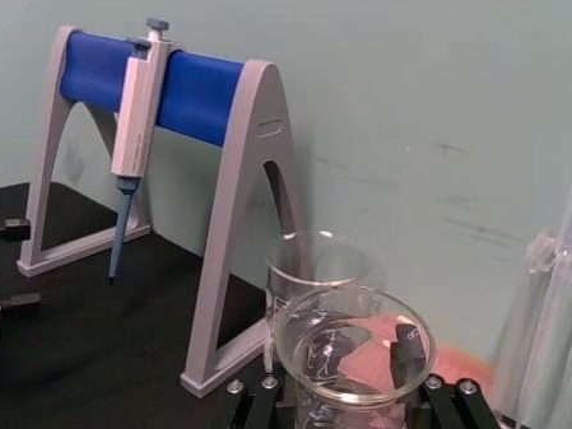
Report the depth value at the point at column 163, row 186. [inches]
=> 26.2 in
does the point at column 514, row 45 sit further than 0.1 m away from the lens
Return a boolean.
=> true
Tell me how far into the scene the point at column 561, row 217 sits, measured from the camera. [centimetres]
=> 34.8 cm
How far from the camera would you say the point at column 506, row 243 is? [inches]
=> 15.0 in
